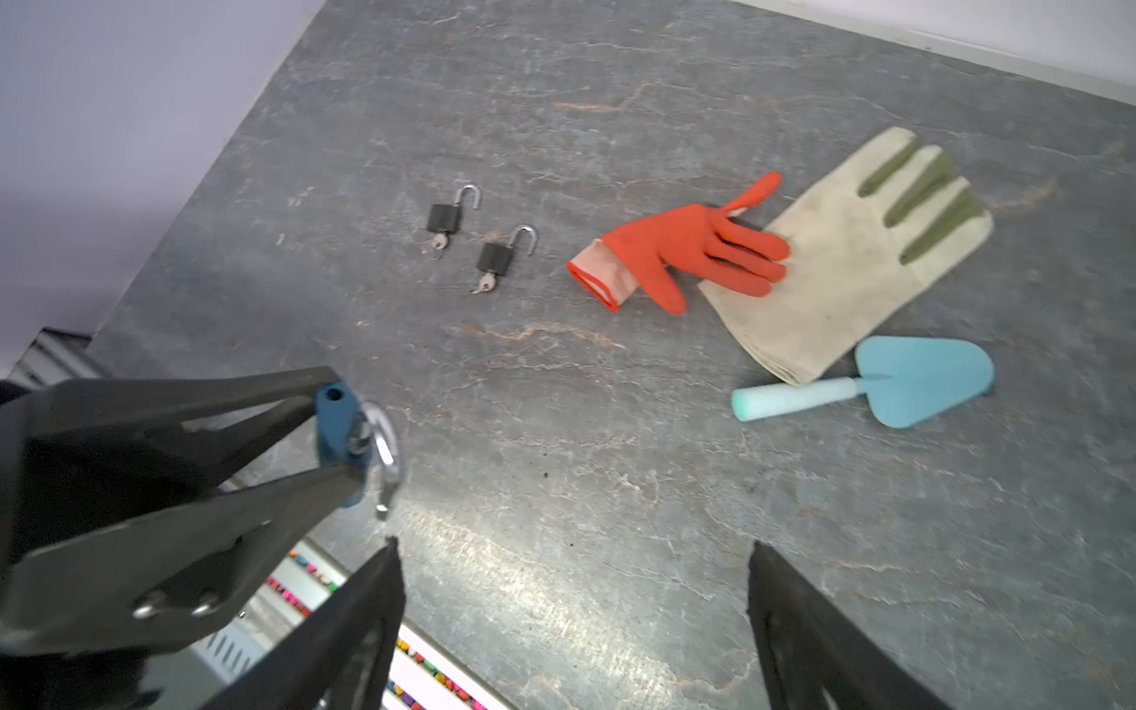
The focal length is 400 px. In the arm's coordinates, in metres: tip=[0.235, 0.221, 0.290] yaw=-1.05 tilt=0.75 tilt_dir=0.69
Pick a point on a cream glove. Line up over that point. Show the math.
Cream glove: at (842, 258)
Where the gripper would land: (618, 488)
Gap right in the picture ≈ 0.210 m
Gap up in the picture ≈ 0.187 m
Picture right, in the arm's axes = (cos(yaw), sin(yaw)) = (cos(-1.05), sin(-1.05)) = (0.498, -0.867)
Picture up, in the arm's axes = (-sin(yaw), cos(yaw)) = (0.867, 0.498)
Move = gap right × picture right + gap up × picture up = 0.210 × (0.498, -0.867) + 0.187 × (0.867, 0.498) = (0.267, -0.089) m
New position = tip + move = (0.235, 0.221) + (0.267, -0.089) = (0.502, 0.132) m
Length of the move = √(0.267² + (-0.089)²) = 0.281 m
Lined up already (within 0.02 m)? 0.281 ≥ 0.02, so no
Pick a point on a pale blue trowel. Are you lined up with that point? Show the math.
Pale blue trowel: at (910, 377)
Where the gripper would land: (618, 488)
Gap right in the picture ≈ 0.245 m
Gap up in the picture ≈ 0.083 m
Picture right, in the arm's axes = (cos(yaw), sin(yaw)) = (cos(-1.05), sin(-1.05)) = (0.498, -0.867)
Picture up, in the arm's axes = (-sin(yaw), cos(yaw)) = (0.867, 0.498)
Move = gap right × picture right + gap up × picture up = 0.245 × (0.498, -0.867) + 0.083 × (0.867, 0.498) = (0.194, -0.171) m
New position = tip + move = (0.235, 0.221) + (0.194, -0.171) = (0.429, 0.050) m
Length of the move = √(0.194² + (-0.171)²) = 0.259 m
Lined up (within 0.02 m)? 0.259 ≥ 0.02, so no
